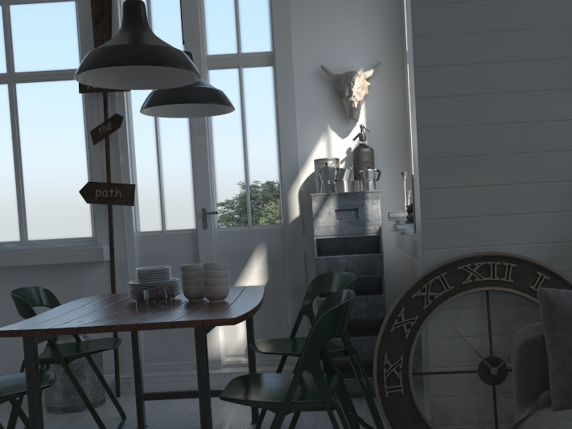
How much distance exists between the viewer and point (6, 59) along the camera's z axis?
20.2ft

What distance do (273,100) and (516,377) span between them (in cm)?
358

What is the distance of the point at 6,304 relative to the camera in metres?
6.09

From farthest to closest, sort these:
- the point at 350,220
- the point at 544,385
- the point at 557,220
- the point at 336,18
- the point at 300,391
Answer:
the point at 336,18
the point at 350,220
the point at 557,220
the point at 300,391
the point at 544,385

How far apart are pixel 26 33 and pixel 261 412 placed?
3741 mm

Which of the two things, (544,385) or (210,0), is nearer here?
(544,385)

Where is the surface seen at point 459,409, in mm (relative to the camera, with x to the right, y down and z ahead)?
(865, 969, 3461)

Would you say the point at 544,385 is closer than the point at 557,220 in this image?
Yes

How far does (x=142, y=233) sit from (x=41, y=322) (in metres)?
2.59

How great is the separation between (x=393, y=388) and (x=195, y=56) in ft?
11.7

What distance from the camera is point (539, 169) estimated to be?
3431 mm

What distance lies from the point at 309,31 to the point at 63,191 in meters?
2.43

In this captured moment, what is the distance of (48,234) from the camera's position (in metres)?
6.12

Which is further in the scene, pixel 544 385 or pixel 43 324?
pixel 43 324

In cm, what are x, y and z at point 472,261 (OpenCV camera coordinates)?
(90, 23, 340)

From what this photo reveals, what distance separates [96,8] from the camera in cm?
595

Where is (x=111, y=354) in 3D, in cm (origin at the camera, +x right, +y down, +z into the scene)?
(-146, 117, 601)

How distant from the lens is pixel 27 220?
6.14 metres

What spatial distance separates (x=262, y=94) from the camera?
5975mm

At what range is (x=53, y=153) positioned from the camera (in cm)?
612

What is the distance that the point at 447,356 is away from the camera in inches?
136

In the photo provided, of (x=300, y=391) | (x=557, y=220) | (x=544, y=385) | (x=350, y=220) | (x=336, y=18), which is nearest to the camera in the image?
(x=544, y=385)

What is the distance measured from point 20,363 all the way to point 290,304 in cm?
232
